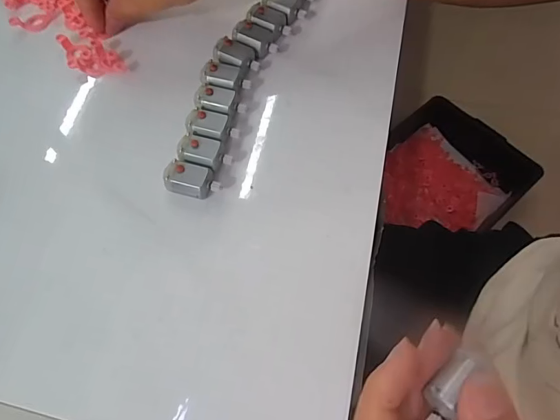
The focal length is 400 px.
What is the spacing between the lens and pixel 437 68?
3.330 feet

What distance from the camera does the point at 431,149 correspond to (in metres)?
1.185

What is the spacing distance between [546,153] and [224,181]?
3.507 feet

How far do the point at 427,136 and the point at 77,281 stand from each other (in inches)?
44.97

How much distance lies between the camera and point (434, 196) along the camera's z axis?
1.129m

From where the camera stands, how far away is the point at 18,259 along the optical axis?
0.750 feet

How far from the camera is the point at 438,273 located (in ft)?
1.850

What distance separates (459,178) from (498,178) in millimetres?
97

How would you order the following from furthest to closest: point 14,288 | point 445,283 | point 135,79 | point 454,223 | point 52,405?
point 454,223 > point 445,283 > point 135,79 > point 14,288 > point 52,405

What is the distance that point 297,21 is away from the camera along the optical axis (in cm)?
30.0

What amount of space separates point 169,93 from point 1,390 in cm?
19.9

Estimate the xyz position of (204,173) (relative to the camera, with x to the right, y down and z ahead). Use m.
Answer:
(-0.044, -0.022, 0.235)

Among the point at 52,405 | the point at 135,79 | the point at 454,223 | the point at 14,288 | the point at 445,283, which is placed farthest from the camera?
the point at 454,223

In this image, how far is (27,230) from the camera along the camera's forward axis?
0.236 meters

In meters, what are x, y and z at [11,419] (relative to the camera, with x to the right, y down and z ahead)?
(-0.133, 0.104, 0.193)

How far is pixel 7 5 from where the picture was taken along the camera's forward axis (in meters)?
0.309

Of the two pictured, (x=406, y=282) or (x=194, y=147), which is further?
(x=406, y=282)

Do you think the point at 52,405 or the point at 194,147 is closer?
the point at 52,405

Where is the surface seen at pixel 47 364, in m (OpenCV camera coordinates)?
(-0.121, 0.081, 0.205)

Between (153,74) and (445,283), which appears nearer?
(153,74)

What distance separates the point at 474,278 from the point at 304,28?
1.360 feet

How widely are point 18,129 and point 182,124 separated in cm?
11.9

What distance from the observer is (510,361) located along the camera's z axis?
1.009 feet
